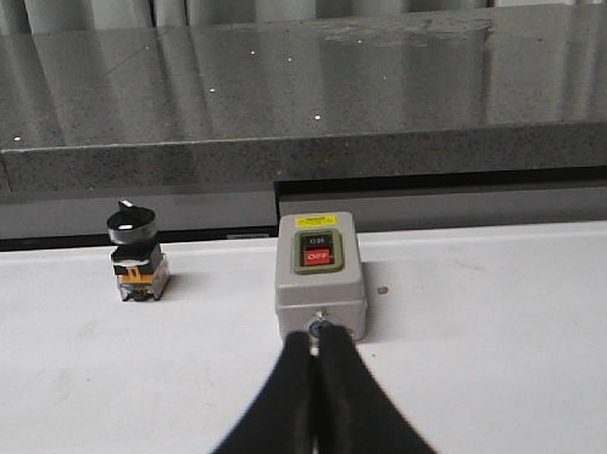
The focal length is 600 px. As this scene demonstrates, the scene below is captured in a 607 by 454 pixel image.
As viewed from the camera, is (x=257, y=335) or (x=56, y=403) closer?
(x=56, y=403)

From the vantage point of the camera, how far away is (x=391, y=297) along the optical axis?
1.446ft

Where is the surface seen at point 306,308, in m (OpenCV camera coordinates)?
(0.002, 0.052, 0.382)

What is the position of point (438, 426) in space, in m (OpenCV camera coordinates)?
(0.074, 0.109, 0.332)

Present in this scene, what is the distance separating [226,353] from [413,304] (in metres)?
0.137

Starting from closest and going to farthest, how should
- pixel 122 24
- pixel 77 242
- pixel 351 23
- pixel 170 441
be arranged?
pixel 170 441 < pixel 77 242 < pixel 351 23 < pixel 122 24

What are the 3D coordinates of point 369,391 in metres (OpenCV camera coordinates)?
(0.010, 0.024, 0.089)

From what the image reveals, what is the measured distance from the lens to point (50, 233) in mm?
546

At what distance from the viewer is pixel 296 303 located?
38.2 cm

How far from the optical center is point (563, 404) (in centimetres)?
33.8

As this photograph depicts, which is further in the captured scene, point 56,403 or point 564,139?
point 564,139

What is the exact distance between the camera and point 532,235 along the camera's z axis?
1.658ft

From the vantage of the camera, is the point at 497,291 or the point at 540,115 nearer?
the point at 497,291

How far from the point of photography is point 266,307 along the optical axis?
0.442 m

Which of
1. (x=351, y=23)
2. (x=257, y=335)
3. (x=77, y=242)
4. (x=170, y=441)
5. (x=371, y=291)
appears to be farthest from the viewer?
(x=351, y=23)

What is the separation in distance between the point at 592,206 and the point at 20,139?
1.627 ft

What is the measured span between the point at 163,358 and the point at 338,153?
0.209 metres

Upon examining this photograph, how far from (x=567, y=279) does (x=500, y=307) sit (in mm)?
65

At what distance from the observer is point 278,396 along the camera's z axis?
0.087 metres

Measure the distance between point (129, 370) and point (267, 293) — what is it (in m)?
0.115

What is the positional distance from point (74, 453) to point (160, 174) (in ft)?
0.769

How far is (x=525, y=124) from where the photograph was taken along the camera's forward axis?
1.552 feet

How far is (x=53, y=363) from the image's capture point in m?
0.404
